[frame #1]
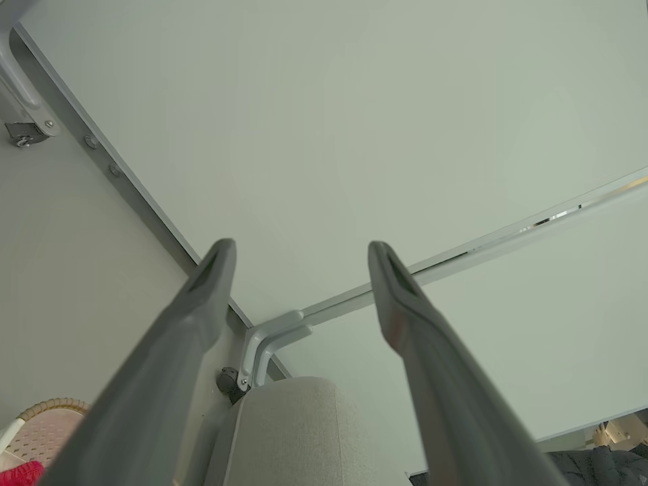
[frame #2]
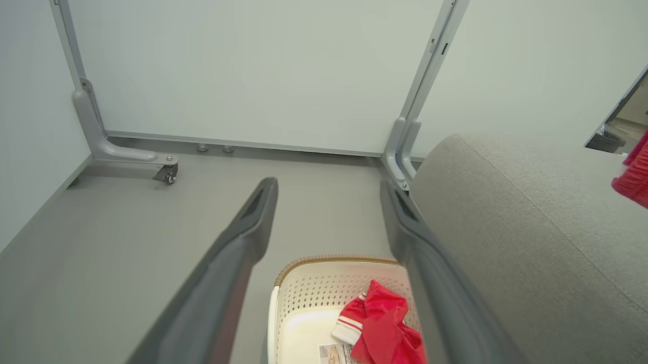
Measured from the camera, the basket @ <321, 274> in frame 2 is 49.0cm away.
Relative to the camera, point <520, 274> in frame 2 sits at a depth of 41.1cm.
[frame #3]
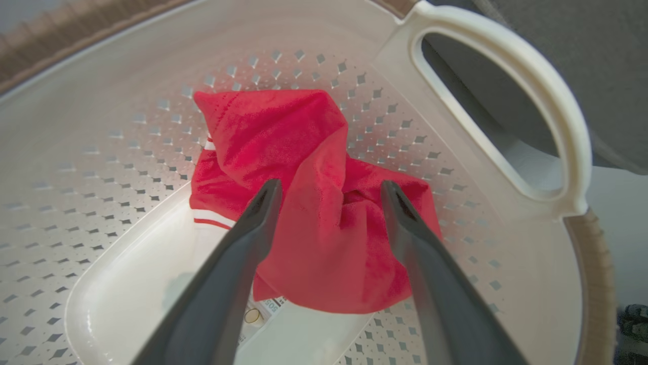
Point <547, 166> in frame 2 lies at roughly 50.7cm from the camera.
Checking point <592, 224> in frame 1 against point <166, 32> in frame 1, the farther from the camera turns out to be point <592, 224> in frame 1.
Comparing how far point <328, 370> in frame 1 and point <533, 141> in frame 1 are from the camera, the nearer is point <533, 141> in frame 1.
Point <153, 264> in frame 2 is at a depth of 55.3cm.
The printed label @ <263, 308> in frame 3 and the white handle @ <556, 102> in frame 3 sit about 23.5cm from each other.
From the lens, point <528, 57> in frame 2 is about 84.6cm away.
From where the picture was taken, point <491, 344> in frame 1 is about 108.7cm away.
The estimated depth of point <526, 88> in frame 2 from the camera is 91.6cm.
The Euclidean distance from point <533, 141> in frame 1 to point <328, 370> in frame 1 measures 86.8cm.
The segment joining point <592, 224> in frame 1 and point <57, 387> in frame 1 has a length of 121.9cm.
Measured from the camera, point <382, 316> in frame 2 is 46.0cm away.
